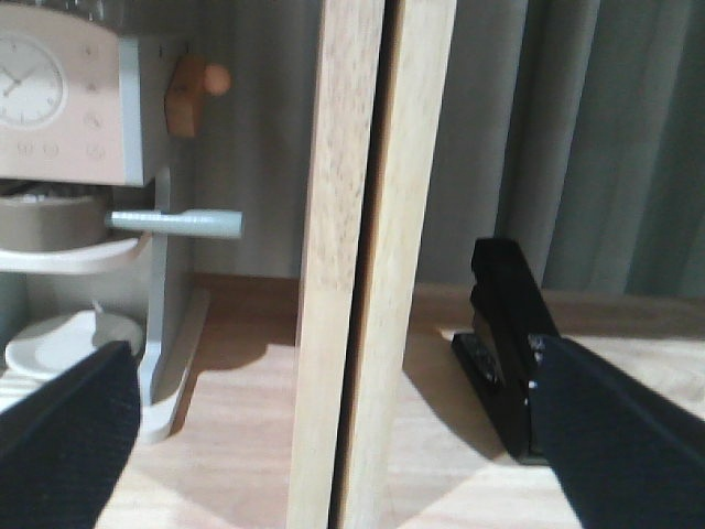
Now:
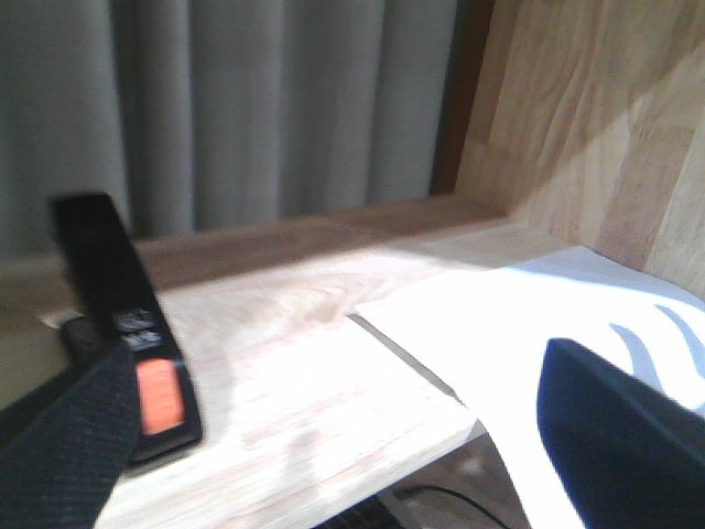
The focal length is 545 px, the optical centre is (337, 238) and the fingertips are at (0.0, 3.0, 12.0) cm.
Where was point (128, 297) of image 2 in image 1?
[534, 323]
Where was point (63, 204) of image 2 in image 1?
[483, 243]
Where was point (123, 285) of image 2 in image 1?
[531, 314]
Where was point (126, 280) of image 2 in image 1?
[533, 310]
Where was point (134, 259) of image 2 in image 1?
[539, 296]
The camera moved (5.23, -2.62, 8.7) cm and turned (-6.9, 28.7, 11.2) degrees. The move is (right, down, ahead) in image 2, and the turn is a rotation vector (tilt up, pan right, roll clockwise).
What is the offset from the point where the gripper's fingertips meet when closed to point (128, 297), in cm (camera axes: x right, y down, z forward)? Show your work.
Match in image 1: (534, 323)
Lens distortion: small
With the camera's turn undone = (534, 323) rotated by (6.9, -28.7, -11.2) degrees = (259, 242)
Parallax in x = 259 - 128 = 131 px
Pixels from centre = 259 - 337 = -78 px
Depth = (focal length · move right - pixels from centre · move ahead) / parallax = (545 · 5.23 - (-78) · 8.7) / 131 = (2850.35 - (-678.6)) / 131 = 3528.95 / 131 = 26.9 cm
Right of the camera = (x - centre x) · depth / focal length = (128 - 337) · 26.9 / 545 = -10.3 cm
Down from the camera = (y - centre y) · depth / focal length = (297 - 238) · 26.9 / 545 = 2.9 cm
From the fingertips = (right, down, depth) - fingertips = (-10.3, 2.9, 26.9) - (0.0, 3.0, 12.0) = (-10.3, -0.1, 14.9) cm
Would the fingertips close on that exact spot? no
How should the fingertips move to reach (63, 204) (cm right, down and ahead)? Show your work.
Match in image 1: (483, 243)
Lens distortion: small
With the camera's turn undone = (483, 243) rotated by (6.9, -28.7, -11.2) degrees = (197, 175)
Parallax in x = 197 - 63 = 134 px
Pixels from centre = 197 - 337 = -140 px
Depth = (focal length · move right - pixels from centre · move ahead) / parallax = (545 · 5.23 - (-140) · 8.7) / 134 = (2850.35 - (-1218)) / 134 = 4068.35 / 134 = 30.4 cm
Right of the camera ≈ -15.1 cm
Down from the camera ≈ -1.9 cm
From the fingertips = (right, down, depth) - fingertips = (-15.1, -1.9, 30.4) - (0.0, 3.0, 12.0) = (-15.1, -4.9, 18.4) cm
Would the fingertips close on that exact spot? no
